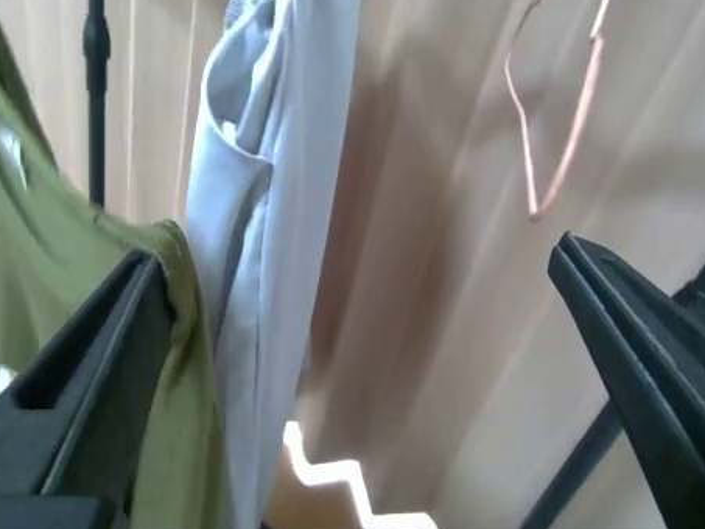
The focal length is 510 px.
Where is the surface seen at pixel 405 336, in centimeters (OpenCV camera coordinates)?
(8.0, 11.1, 78.5)

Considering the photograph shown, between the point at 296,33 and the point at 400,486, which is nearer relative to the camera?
the point at 296,33

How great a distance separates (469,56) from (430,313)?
0.348 meters

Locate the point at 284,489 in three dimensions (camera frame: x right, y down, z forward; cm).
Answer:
(-13.6, 44.4, 99.3)

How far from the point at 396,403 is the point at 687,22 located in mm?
635

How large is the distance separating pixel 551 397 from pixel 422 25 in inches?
19.96

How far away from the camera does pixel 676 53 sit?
1.624 feet

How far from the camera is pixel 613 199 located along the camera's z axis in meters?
0.572

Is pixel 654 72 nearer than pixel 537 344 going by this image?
Yes

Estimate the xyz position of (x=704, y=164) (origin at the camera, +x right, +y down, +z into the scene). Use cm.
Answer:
(35.2, -10.0, 52.1)

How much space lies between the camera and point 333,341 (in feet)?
2.878

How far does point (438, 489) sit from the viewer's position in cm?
88.5

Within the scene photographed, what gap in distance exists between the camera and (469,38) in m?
0.572

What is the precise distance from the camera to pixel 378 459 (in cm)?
93.2

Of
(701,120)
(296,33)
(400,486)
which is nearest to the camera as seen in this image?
(296,33)

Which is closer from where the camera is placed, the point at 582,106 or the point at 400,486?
the point at 582,106

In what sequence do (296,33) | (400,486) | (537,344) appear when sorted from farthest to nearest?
(400,486)
(537,344)
(296,33)

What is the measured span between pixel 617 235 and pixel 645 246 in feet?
0.100

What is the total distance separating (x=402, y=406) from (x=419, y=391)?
0.178 ft

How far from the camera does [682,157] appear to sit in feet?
1.729

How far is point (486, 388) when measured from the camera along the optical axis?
74.8cm

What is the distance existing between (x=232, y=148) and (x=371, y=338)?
0.542m

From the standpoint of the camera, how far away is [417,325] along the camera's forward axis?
0.764m
